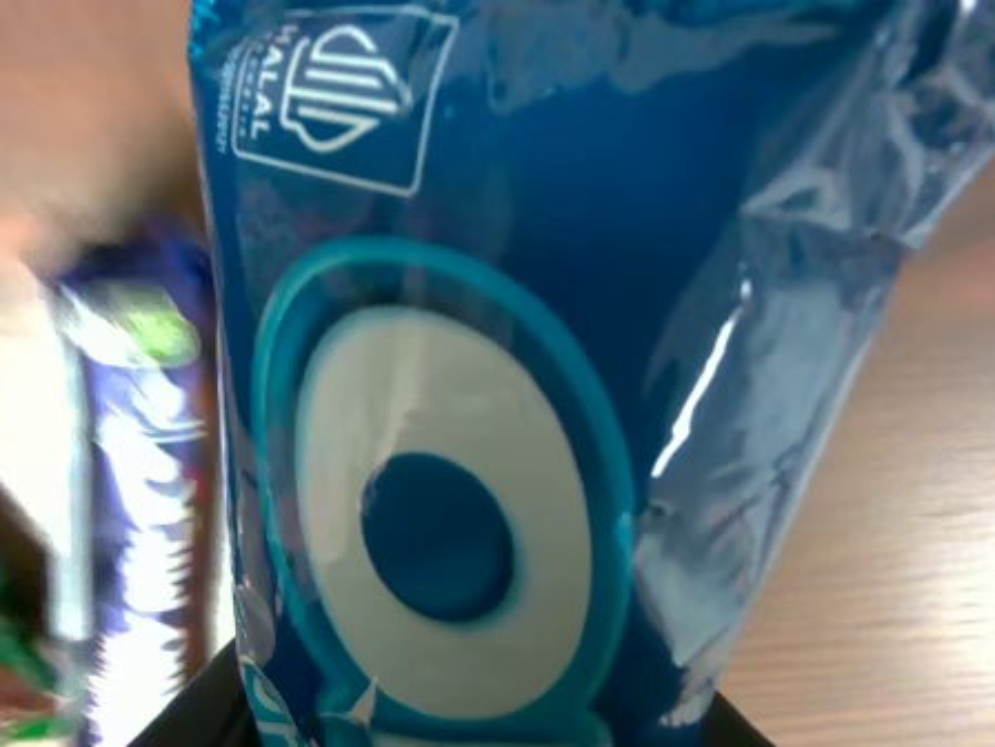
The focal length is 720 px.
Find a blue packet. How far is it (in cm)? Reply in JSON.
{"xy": [136, 323], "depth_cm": 13.4}
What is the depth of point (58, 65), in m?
0.136
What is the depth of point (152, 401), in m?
0.138
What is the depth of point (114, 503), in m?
0.148
